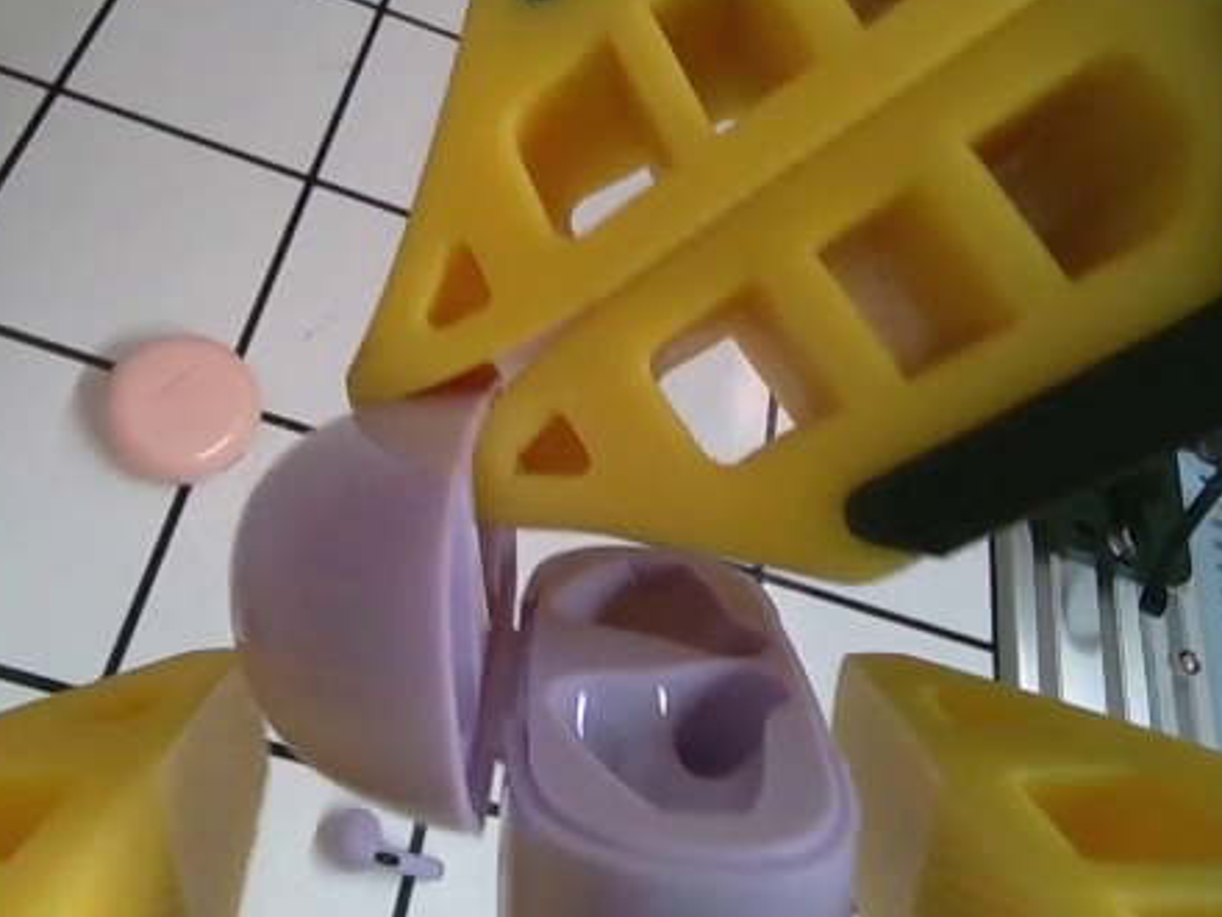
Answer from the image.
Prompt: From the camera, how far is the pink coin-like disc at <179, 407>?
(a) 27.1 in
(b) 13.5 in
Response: (b)

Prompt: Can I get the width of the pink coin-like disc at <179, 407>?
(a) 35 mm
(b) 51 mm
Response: (b)

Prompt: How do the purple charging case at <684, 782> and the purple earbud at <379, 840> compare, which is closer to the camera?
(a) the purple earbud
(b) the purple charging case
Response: (b)

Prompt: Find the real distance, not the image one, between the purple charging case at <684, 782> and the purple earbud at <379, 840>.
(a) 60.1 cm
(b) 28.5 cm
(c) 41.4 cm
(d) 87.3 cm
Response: (b)

